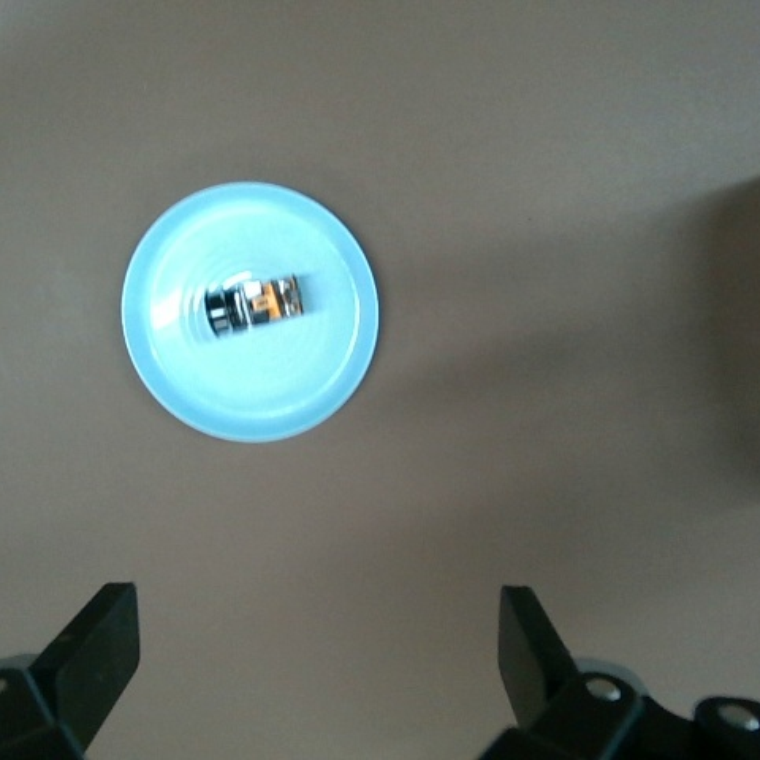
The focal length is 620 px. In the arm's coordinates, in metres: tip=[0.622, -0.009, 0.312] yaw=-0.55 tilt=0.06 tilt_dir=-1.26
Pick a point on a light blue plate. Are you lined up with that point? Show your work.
Light blue plate: pixel (266, 380)
Where the gripper would land: (327, 416)
Gap right in the picture ≈ -0.045 m
Gap up in the picture ≈ 0.030 m
Picture right, in the arm's axes = (cos(yaw), sin(yaw)) = (cos(-0.55), sin(-0.55)) = (0.853, -0.523)
Picture up, in the arm's axes = (-sin(yaw), cos(yaw)) = (0.523, 0.853)
Move = gap right · picture right + gap up · picture up = -0.045 · (0.853, -0.523) + 0.030 · (0.523, 0.853) = (-0.023, 0.049) m
Target = tip + move = (0.622, -0.009) + (-0.023, 0.049) = (0.599, 0.040) m
Distance to move = √((-0.023)² + 0.049²) = 0.054 m
Lined up (within 0.02 m)? 0.054 ≥ 0.02, so no
